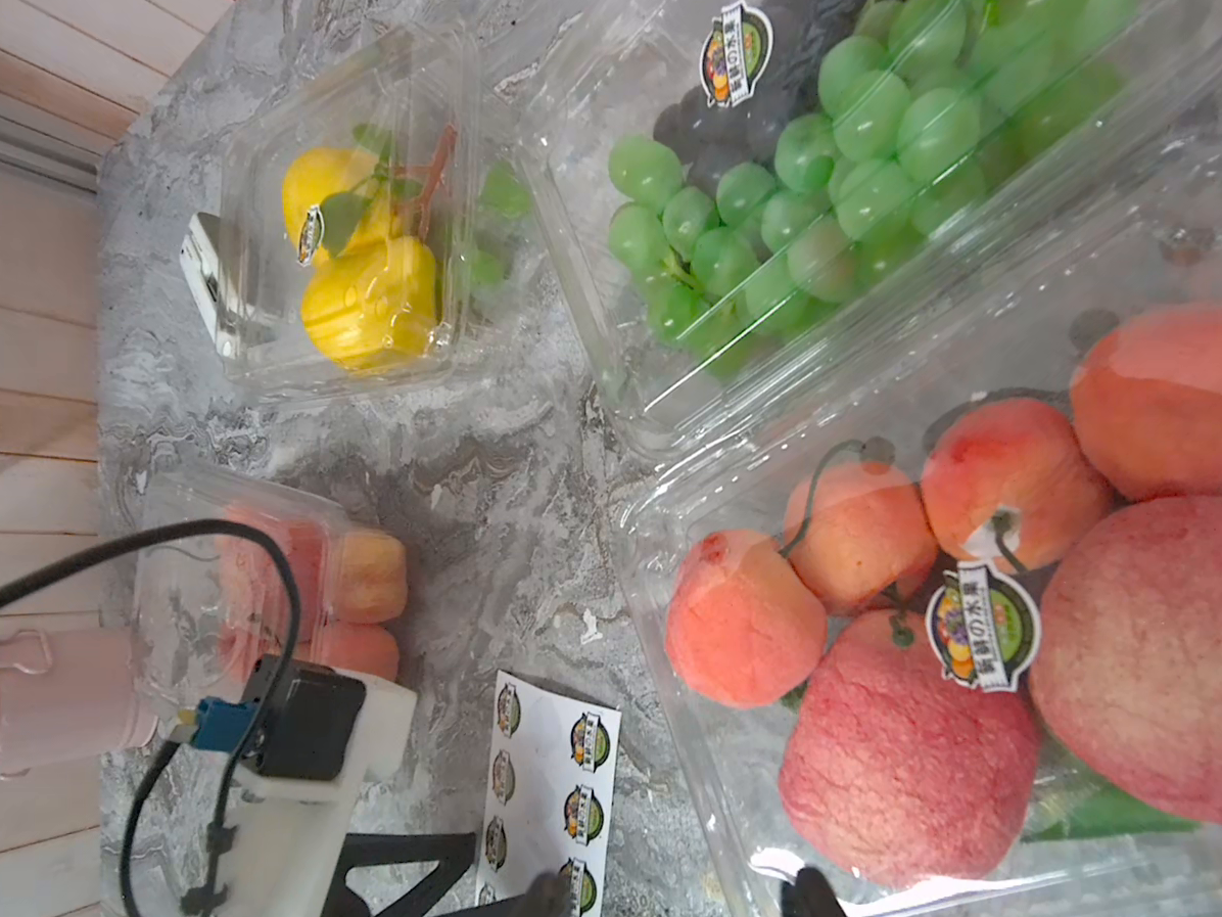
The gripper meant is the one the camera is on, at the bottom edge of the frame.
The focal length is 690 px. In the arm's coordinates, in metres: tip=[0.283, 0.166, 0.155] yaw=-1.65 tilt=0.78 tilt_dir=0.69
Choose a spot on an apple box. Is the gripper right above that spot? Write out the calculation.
Apple box: at (1122, 607)
Going straight down, the gripper lands at: (885, 769)
Gap right in the picture ≈ 0.049 m
Gap up in the picture ≈ 0.038 m
Picture right, in the arm's axes = (cos(yaw), sin(yaw)) = (cos(-1.65), sin(-1.65)) = (-0.079, -0.997)
Picture up, in the arm's axes = (-sin(yaw), cos(yaw)) = (0.997, -0.079)
Move = gap right × picture right + gap up × picture up = 0.049 × (-0.079, -0.997) + 0.038 × (0.997, -0.079) = (0.034, -0.052) m
New position = tip + move = (0.283, 0.166) + (0.034, -0.052) = (0.317, 0.114) m
Distance to move = √(0.034² + (-0.052)²) = 0.062 m
Lined up (within 0.02 m)? 0.062 ≥ 0.02, so no
